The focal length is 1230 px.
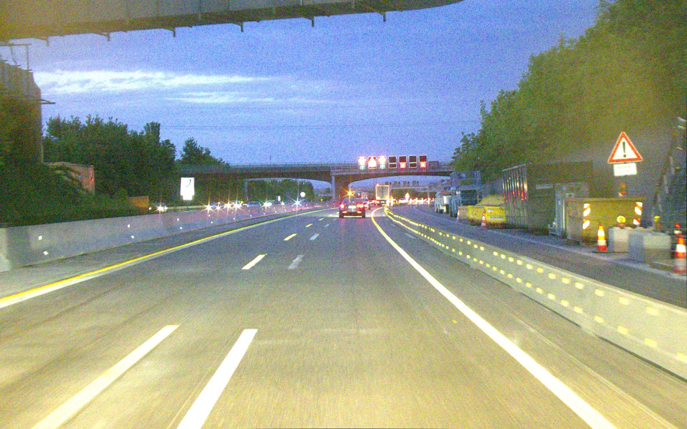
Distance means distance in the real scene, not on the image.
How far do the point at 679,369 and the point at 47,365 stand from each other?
5.49m

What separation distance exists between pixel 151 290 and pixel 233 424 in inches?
443

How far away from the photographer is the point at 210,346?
12258 millimetres

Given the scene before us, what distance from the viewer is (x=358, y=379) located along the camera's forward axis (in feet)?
33.6

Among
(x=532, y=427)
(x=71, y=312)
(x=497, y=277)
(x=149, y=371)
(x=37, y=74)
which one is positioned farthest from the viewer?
(x=37, y=74)

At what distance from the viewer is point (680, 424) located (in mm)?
8185

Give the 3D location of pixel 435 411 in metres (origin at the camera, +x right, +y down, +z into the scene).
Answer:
(0.66, 1.41, 8.64)

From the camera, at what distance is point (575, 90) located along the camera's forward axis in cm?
6725

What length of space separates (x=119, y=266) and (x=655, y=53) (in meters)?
25.1

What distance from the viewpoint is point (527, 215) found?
49009 millimetres

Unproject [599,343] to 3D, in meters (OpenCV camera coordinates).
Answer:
(2.66, 1.36, 12.61)

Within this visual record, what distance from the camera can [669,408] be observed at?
865 centimetres

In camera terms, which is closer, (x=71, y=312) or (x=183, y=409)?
(x=183, y=409)

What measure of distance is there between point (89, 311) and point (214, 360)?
5.06 metres

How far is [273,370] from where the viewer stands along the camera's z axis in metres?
10.7

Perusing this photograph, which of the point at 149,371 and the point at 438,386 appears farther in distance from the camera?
the point at 149,371

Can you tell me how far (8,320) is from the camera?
14.8 m

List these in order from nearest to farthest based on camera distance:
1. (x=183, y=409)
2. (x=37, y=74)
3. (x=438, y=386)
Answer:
(x=183, y=409) < (x=438, y=386) < (x=37, y=74)

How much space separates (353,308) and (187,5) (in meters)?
9.67

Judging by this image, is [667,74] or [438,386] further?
[667,74]

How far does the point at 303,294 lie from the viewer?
1874cm

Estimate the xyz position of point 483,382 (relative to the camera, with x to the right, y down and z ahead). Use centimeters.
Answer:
(116, 139, 995)

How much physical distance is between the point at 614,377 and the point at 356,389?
2.18 m
